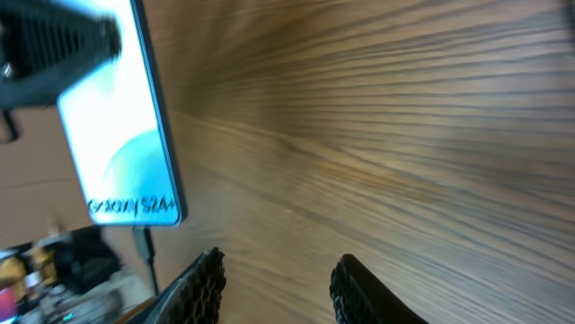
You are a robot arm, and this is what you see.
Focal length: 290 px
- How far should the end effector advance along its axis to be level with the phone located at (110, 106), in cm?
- Approx. 8.2 centimetres.
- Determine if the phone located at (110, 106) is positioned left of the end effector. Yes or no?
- Yes.
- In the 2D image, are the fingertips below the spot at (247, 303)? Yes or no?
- No.
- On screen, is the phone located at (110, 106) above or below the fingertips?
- Above.
